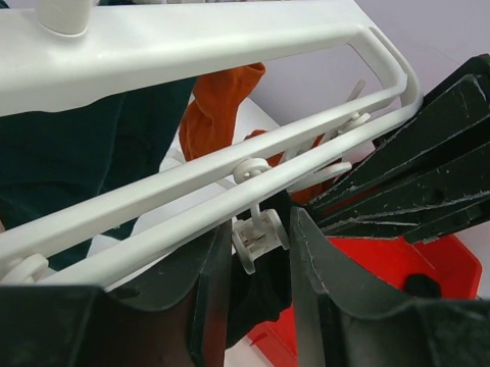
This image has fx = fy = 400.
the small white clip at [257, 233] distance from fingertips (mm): 6
